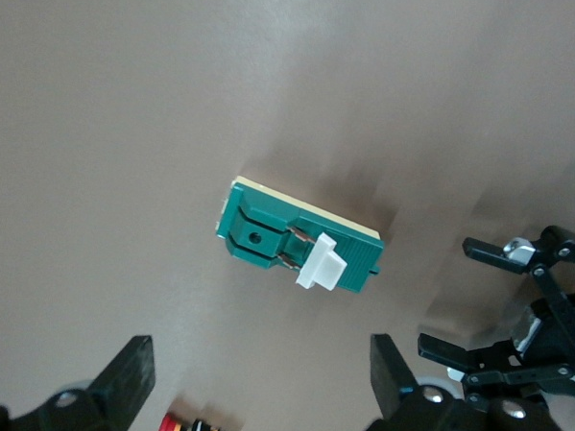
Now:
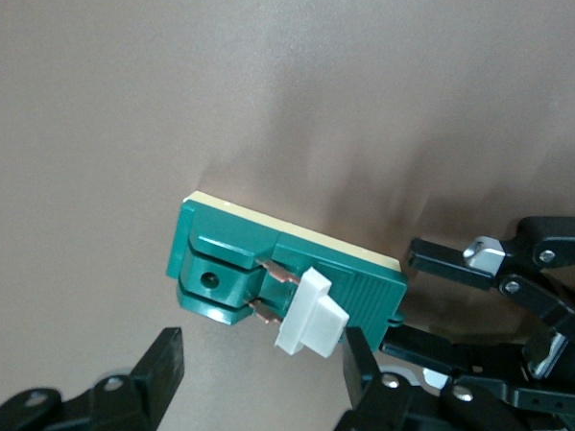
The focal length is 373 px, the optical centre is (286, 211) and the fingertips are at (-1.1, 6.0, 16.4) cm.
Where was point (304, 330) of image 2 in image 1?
[317, 273]
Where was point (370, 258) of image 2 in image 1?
[359, 229]
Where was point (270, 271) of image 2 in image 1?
[295, 233]
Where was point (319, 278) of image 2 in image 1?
[328, 239]
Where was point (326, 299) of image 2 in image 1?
[333, 253]
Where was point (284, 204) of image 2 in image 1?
[302, 189]
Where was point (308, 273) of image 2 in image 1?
[322, 235]
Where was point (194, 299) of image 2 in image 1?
[242, 250]
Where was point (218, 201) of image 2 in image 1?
[255, 184]
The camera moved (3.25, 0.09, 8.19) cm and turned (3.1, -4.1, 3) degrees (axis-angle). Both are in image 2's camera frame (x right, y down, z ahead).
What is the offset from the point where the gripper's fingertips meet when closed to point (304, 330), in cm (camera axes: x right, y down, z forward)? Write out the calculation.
In image 1: (317, 273)
Lens distortion: small
With the camera's turn undone = (317, 273) rotated by (-3.1, 4.1, -3) degrees = (348, 292)
Shift in x = 348 − 304 = 44 px
Pixels from centre = 348 − 286 = 62 px
Depth = (focal length × move right − pixels from centre × move ahead) ÷ shift = (373 × 3.25 − 62 × 8.19) ÷ 44 = (1212.25 − 507.78) ÷ 44 = 704.47 ÷ 44 = 16.0 cm
Right of the camera = (x − centre x) × depth ÷ focal length = (304 − 286) × 16.0 ÷ 373 = 0.8 cm
Down from the camera = (y − centre y) × depth ÷ focal length = (330 − 211) × 16.0 ÷ 373 = 5.1 cm
From the fingertips = (right, down, depth) − fingertips = (0.8, 5.1, 16.0) − (-1.1, 6.0, 16.4) = (1.9, -0.9, -0.4) cm
Between the fingers? yes
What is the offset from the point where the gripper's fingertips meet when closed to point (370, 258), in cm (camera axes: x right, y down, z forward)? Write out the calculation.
In image 1: (359, 229)
Lens distortion: small
With the camera's turn undone = (359, 229) rotated by (-3.1, 4.1, -3) degrees = (389, 245)
Shift in x = 389 − 370 = 19 px
Pixels from centre = 389 − 286 = 103 px
Depth = (focal length × move right − pixels from centre × move ahead) ÷ shift = (373 × 3.25 − 103 × 8.19) ÷ 19 = (1212.25 − 843.57) ÷ 19 = 368.68 ÷ 19 = 19.4 cm
Right of the camera = (x − centre x) × depth ÷ focal length = (370 − 286) × 19.4 ÷ 373 = 4.4 cm
Down from the camera = (y − centre y) × depth ÷ focal length = (258 − 211) × 19.4 ÷ 373 = 2.4 cm
From the fingertips = (right, down, depth) − fingertips = (4.4, 2.4, 19.4) − (-1.1, 6.0, 16.4) = (5.5, -3.6, 3.0) cm
Between the fingers? no
